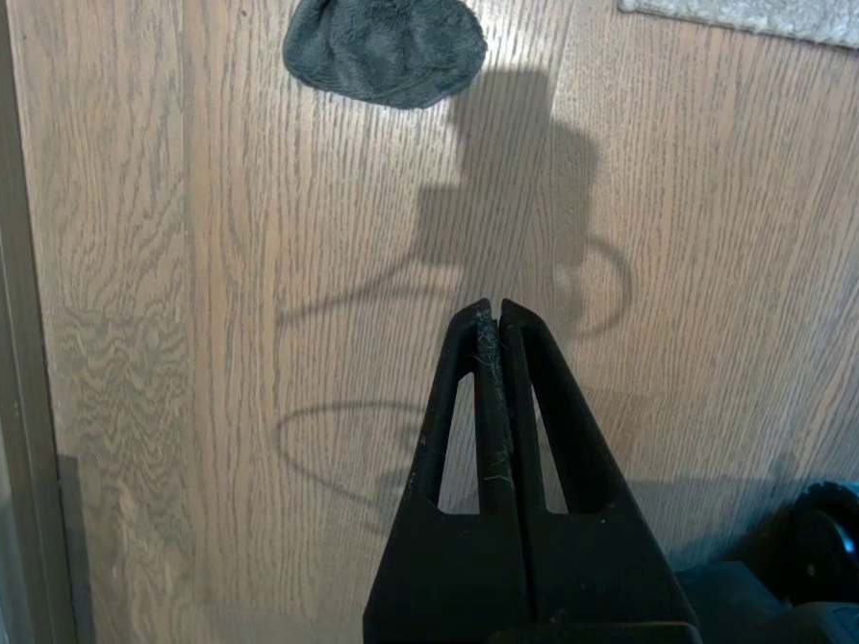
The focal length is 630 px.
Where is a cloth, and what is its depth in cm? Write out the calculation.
Position in the image: (383, 49)
Edges: (282, 55), (486, 55)
Size in pixels = 486 − 282 = 204 px
True size ≈ 13.2 cm
Depth = focal length × true size / size in pixels = 630 × 13.2 / 204 = 40.8 cm
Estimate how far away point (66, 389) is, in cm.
53.8
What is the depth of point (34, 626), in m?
0.576
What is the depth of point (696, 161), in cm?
44.5
